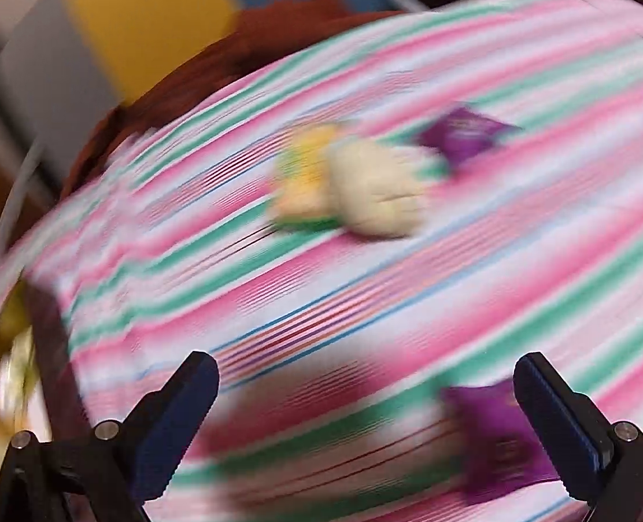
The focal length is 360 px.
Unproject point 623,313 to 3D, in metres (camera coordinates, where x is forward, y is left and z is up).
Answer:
(0.151, -0.175, -0.033)

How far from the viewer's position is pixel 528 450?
12.2 cm

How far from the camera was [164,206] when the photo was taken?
1.078 feet

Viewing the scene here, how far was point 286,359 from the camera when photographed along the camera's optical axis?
0.218m

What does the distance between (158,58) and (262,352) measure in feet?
2.815

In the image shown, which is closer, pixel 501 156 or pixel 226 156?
pixel 501 156

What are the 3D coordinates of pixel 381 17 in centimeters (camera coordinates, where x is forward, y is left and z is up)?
(36.8, -6.7, 30.6)

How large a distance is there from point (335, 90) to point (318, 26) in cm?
12.8

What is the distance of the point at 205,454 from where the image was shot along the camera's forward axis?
202 mm

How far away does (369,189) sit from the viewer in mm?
207

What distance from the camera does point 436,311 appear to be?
0.199 meters

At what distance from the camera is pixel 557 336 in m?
0.165

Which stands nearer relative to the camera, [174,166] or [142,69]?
[174,166]

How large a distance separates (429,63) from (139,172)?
343 millimetres

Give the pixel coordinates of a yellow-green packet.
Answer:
[303, 186]

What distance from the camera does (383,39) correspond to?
32.8 cm

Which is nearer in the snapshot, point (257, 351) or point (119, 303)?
point (257, 351)

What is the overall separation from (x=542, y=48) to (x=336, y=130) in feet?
0.789

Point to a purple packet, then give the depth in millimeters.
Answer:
(499, 446), 130 millimeters
